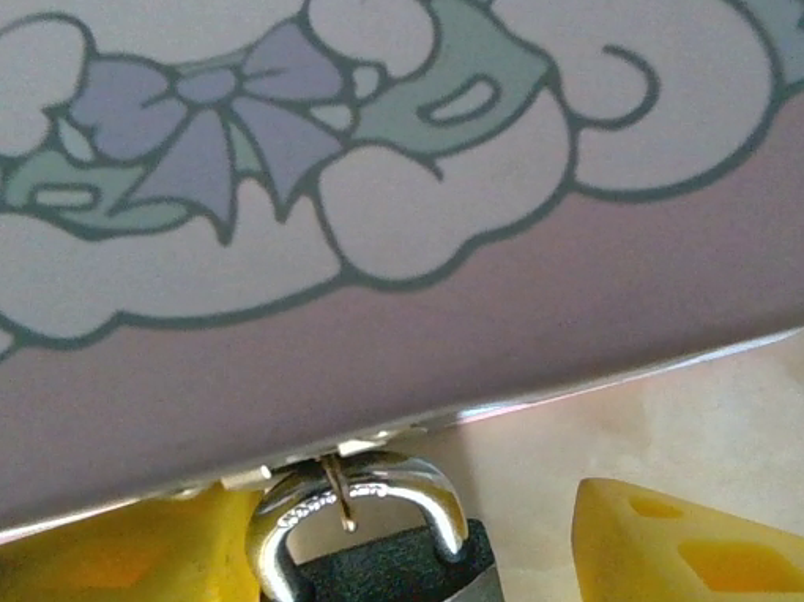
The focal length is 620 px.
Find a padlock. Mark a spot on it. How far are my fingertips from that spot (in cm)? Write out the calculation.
Where the fingertips would meet: pixel (420, 508), depth ~ 9.4 cm
Padlock: pixel (413, 591), depth ~ 8.3 cm
Forward = object depth - fingertip depth = 8.3 - 9.4 = -1.1 cm
Right of the fingertips ~ -0.1 cm
Down from the fingertips ~ 0.7 cm
Distance = sqrt(forward**2 + right**2 + down**2) = sqrt((-1.1)**2 + (-0.1)**2 + 0.7**2) = 1.3 cm
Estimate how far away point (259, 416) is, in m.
0.039
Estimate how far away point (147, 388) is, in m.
0.040
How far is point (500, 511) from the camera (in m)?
0.106
